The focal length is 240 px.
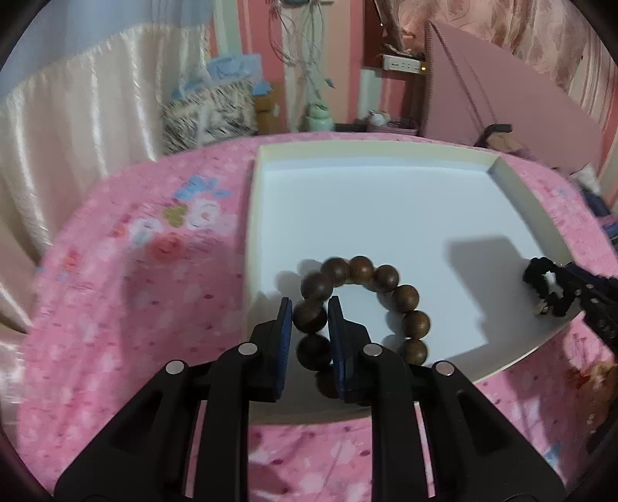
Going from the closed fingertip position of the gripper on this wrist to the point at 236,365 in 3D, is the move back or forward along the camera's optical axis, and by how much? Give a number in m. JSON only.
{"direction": "back", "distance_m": 0.063}

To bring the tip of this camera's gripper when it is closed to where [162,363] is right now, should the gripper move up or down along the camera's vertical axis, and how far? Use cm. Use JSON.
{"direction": "down", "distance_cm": 4.5}

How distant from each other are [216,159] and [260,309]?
19.7cm

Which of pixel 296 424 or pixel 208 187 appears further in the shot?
pixel 208 187

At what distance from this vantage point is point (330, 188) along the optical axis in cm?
23.1

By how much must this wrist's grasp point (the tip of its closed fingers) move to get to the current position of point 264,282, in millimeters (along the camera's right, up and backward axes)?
(-31, 9, -38)

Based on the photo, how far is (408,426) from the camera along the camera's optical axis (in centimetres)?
4.3

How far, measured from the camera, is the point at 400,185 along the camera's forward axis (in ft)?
0.771

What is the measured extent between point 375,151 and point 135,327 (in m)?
0.285

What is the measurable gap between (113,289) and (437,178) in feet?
1.174

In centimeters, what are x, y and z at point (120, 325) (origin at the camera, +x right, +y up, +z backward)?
(-15.0, -6.3, -13.8)

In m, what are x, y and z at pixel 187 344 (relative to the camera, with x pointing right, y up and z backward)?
(-0.082, -0.066, -0.137)

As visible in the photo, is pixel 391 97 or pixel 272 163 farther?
pixel 391 97

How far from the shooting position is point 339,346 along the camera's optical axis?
0.081m

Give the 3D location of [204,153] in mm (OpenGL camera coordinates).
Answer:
(-141, 127, -286)

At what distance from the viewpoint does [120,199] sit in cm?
23.5

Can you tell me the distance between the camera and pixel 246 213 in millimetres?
211

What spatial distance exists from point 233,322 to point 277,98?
726 millimetres

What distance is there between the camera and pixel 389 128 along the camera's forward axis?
0.811m

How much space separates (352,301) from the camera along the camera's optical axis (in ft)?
0.523

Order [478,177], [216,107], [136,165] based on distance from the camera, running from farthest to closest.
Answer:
[216,107] > [136,165] > [478,177]

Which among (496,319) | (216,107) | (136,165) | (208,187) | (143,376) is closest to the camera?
(143,376)

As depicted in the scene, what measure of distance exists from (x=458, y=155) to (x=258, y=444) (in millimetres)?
354

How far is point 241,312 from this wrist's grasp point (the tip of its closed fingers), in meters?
0.052

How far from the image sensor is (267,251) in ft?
0.609

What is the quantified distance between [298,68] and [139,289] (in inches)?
34.87
